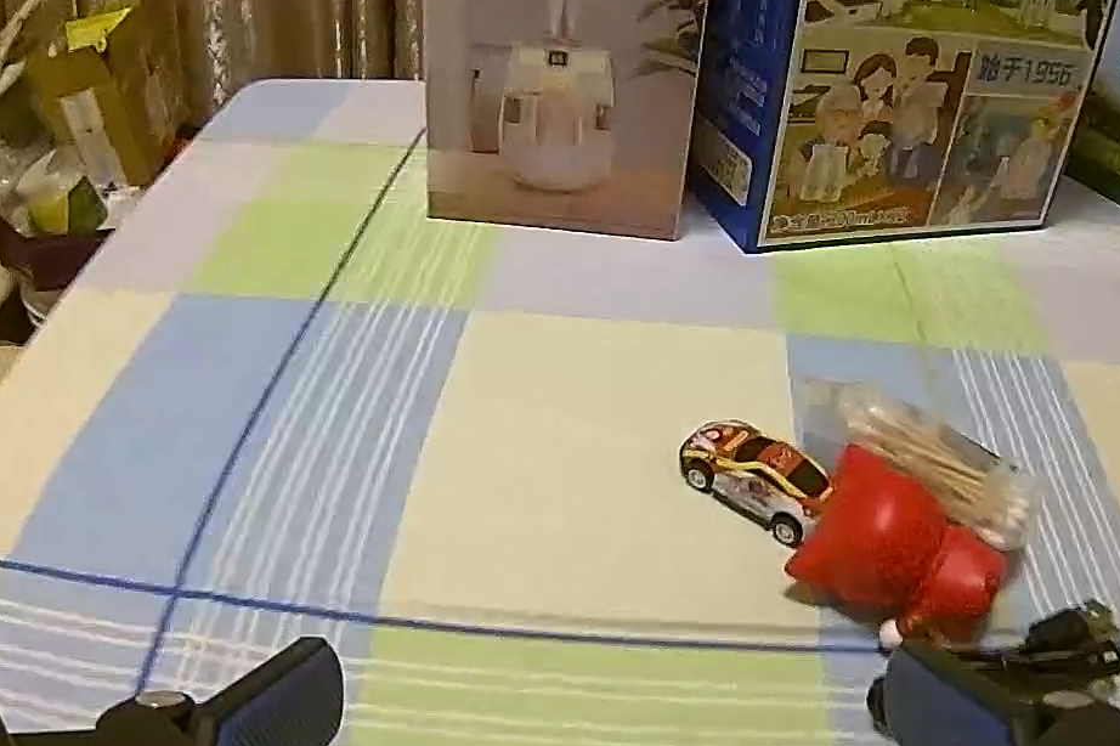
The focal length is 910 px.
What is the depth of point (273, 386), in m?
0.361
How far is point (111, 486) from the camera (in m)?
0.311
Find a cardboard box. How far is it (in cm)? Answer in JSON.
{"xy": [103, 95], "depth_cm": 82.4}
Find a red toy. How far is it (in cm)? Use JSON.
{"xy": [886, 550], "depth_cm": 28.0}
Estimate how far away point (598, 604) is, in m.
0.297
